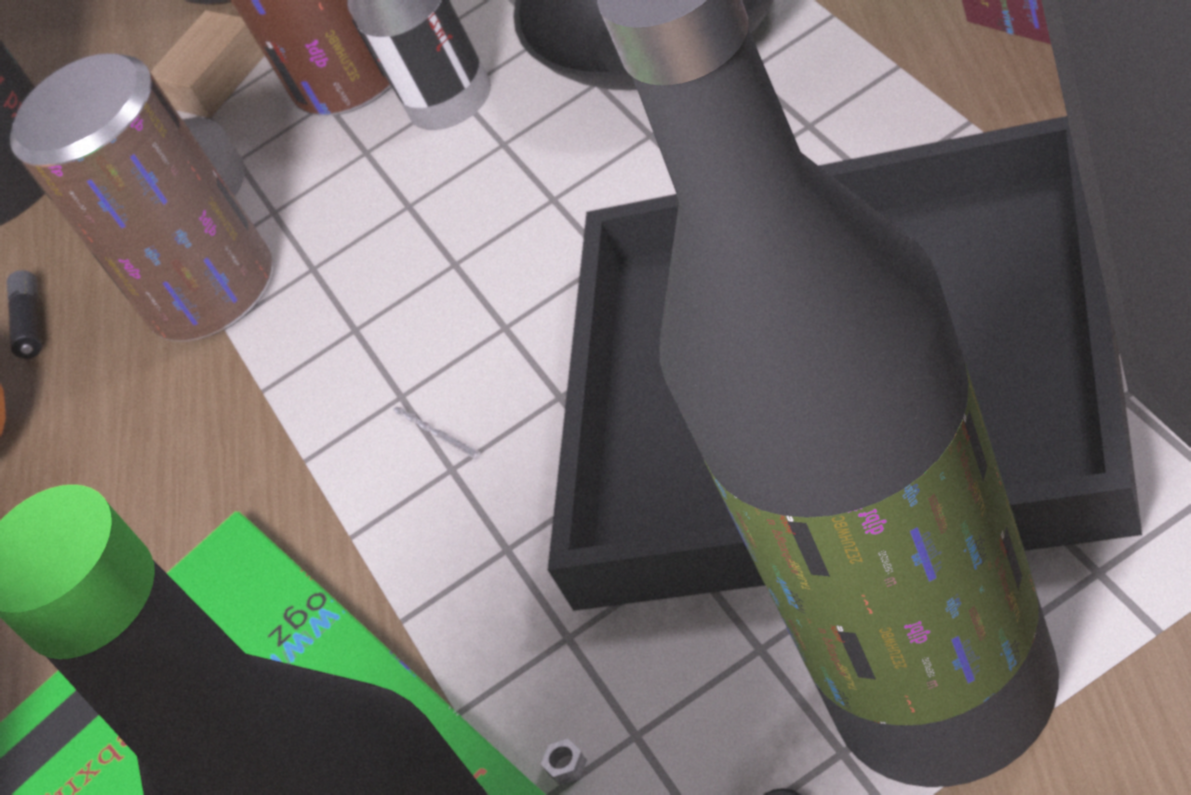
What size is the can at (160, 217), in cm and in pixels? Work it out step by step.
Real size ≈ 13.3 cm
Edge pixels: (53, 74), (238, 320)
Size in pixels = √((238 − 53)² + (320 − 74)²) = 308 px
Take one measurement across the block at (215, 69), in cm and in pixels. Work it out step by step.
Real size ≈ 4.0 cm
Edge pixels: (180, 38), (235, 88)
Size in pixels = √((235 − 180)² + (88 − 38)²) = 74 px
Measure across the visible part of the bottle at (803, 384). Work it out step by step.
Real size ≈ 7.3 cm
Edge pixels: (686, 422), (955, 336)
Size in pixels = √((955 − 686)² + (422 − 336)²) = 282 px
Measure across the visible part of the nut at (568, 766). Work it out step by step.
Real size ≈ 1.6 cm
Edge pixels: (548, 746), (580, 778)
Size in pixels = √((580 − 548)² + (778 − 746)²) = 45 px
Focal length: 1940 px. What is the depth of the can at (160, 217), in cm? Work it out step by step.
Depth = focal length × real size ÷ size in pixels = 1940 × 13.3 ÷ 308 = 83.8 cm
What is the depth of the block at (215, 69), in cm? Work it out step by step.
Depth = focal length × real size ÷ size in pixels = 1940 × 4.0 ÷ 74 = 104.9 cm
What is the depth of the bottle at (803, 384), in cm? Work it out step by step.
Depth = focal length × real size ÷ size in pixels = 1940 × 7.3 ÷ 282 = 50.2 cm
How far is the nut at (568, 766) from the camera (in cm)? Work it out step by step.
Depth = focal length × real size ÷ size in pixels = 1940 × 1.6 ÷ 45 = 69.0 cm
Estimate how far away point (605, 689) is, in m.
0.686
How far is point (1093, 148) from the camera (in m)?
0.481
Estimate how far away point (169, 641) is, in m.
0.392
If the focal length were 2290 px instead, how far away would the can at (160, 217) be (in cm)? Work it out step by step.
Depth = focal length × real size ÷ size in pixels = 2290 × 13.3 ÷ 308 = 98.9 cm
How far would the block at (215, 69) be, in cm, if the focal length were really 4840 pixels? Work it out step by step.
Depth = focal length × real size ÷ size in pixels = 4840 × 4.0 ÷ 74 = 261.6 cm
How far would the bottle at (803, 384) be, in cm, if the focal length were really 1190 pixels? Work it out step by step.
Depth = focal length × real size ÷ size in pixels = 1190 × 7.3 ÷ 282 = 30.8 cm
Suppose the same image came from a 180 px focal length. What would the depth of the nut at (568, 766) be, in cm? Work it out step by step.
Depth = focal length × real size ÷ size in pixels = 180 × 1.6 ÷ 45 = 6.4 cm
